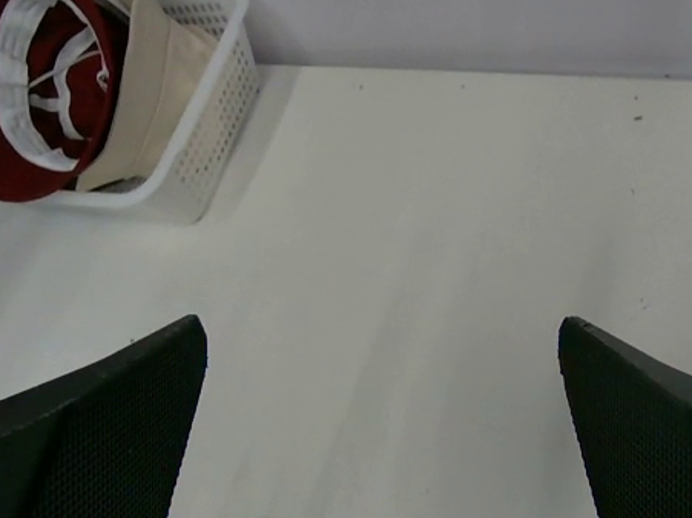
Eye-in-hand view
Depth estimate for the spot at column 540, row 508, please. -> 38.4 cm
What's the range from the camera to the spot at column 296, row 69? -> 67.8 cm
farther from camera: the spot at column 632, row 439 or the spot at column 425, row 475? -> the spot at column 425, row 475
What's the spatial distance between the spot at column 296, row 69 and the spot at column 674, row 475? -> 64.9 cm
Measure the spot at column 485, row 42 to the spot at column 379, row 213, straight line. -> 19.1 cm
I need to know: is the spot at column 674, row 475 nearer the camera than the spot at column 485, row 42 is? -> yes
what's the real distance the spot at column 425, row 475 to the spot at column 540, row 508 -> 8.1 cm
